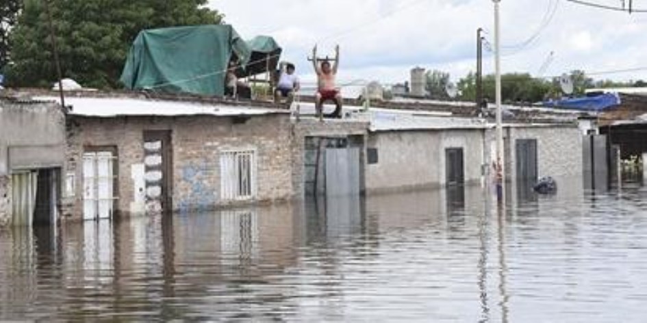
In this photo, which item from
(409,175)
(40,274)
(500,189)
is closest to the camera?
(40,274)

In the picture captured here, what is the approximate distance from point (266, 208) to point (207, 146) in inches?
97.7

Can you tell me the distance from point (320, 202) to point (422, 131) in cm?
1059

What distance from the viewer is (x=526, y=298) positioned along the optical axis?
1534 cm

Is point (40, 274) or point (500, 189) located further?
point (500, 189)

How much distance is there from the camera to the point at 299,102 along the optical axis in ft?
161

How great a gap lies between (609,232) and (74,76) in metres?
31.0

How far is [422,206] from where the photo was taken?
1451 inches

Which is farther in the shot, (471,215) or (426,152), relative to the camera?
(426,152)

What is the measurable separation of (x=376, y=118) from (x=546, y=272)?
29.8 metres

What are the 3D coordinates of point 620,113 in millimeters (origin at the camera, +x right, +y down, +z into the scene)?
(17329, -2815, 74000)

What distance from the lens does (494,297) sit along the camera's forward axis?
15.5 meters

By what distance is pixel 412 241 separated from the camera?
2380 cm

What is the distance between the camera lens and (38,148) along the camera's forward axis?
1195 inches

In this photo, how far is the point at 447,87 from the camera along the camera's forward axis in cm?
7650

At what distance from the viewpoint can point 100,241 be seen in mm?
25750

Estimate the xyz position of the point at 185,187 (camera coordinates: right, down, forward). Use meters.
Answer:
(-3.90, 0.72, 35.81)

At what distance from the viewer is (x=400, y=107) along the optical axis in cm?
5603

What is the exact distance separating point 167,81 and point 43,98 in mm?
9310

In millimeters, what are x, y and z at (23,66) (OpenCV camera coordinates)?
(-12349, -3905, 52250)

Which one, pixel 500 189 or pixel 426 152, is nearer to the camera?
pixel 500 189

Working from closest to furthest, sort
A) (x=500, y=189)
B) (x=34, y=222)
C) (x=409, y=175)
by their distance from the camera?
(x=34, y=222) < (x=500, y=189) < (x=409, y=175)

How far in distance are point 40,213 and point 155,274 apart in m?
13.0
